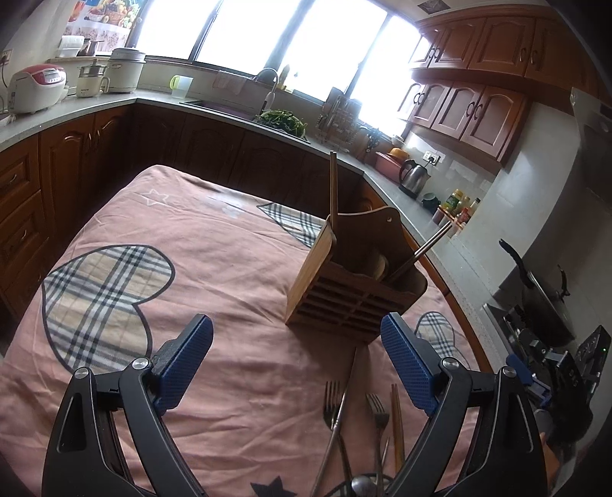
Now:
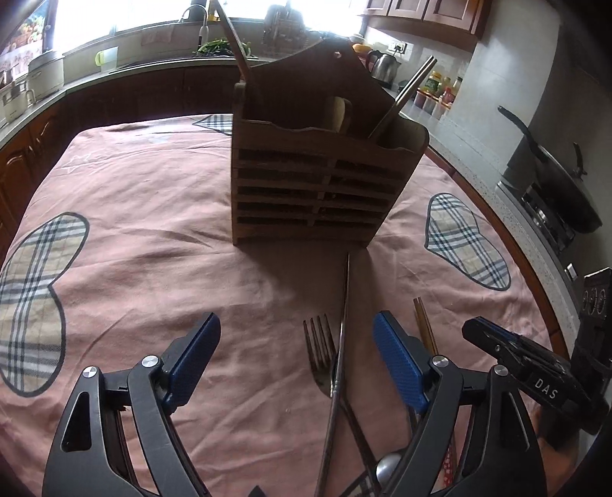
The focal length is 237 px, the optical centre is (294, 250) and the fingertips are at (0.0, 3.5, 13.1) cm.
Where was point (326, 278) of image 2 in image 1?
[339, 360]
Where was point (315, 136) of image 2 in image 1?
[363, 280]
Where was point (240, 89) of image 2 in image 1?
[333, 241]
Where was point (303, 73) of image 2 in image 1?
[365, 229]
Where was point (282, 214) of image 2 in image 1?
[325, 315]
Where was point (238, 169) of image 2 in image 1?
[314, 285]
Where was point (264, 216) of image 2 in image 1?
[314, 313]
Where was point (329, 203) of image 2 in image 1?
[355, 315]
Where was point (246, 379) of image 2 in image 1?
[285, 409]
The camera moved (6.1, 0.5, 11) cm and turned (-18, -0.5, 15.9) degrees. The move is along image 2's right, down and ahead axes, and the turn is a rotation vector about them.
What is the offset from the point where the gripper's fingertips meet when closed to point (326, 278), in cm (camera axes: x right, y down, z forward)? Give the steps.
Same point in image 1: (339, 360)
Lens distortion: too large to triangulate
Depth ≈ 20.5 cm
Right of the camera = (x − centre x) × depth ÷ focal length = (326 − 294) × 20.5 ÷ 237 = 2.8 cm
Down from the camera = (y − centre y) × depth ÷ focal length = (278 − 250) × 20.5 ÷ 237 = 2.4 cm
Offset = (right, down, depth) − fingertips = (2.8, 2.4, 20.5) − (0.0, 3.5, 13.1) = (2.8, -1.1, 7.4) cm
Between the fingers? no
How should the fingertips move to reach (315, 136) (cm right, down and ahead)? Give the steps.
Same point in image 1: (363, 280)
Lens distortion: too large to triangulate
Depth ≈ 14.1 cm
Right of the camera ≈ 1.4 cm
Down from the camera ≈ -7.4 cm
Offset = (right, down, depth) − fingertips = (1.4, -7.4, 14.1) − (0.0, 3.5, 13.1) = (1.4, -10.9, 1.0) cm
Between the fingers? no
